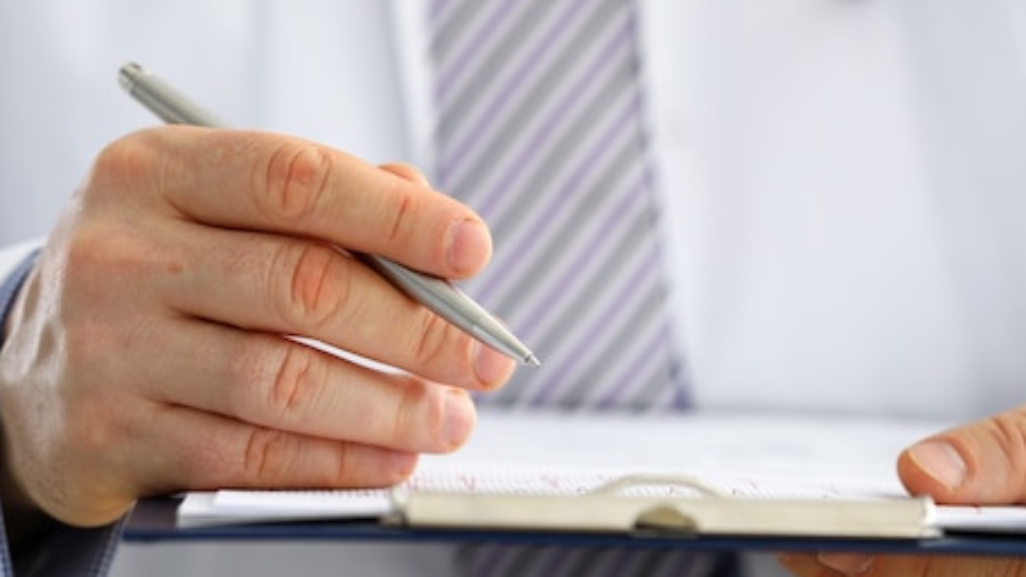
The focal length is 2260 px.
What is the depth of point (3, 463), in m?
0.60
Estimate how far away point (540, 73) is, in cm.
74.2
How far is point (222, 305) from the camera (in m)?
0.52
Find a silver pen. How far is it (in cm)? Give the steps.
Location: (391, 271)
Endpoints: (120, 68), (540, 361)
Apparent size = √((540 - 120)² + (361 - 68)²) = 512 px
True size ≈ 11.6 cm
Depth = focal length × true size / apparent size = 2260 × 11.6 / 512 = 51.2 cm
